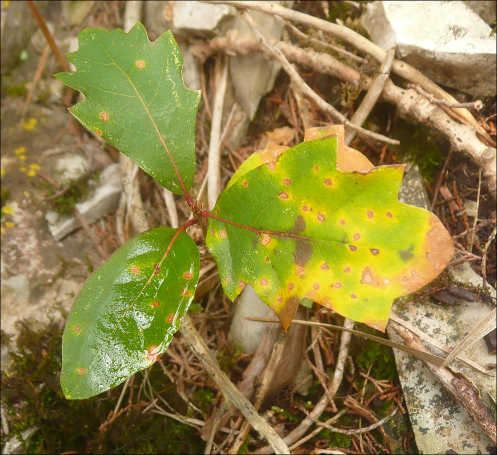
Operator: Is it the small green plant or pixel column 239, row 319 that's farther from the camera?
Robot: Pixel column 239, row 319
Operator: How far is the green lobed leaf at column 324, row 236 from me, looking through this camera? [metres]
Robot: About 0.123 m
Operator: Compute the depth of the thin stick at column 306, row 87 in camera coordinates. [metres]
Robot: About 0.165 m
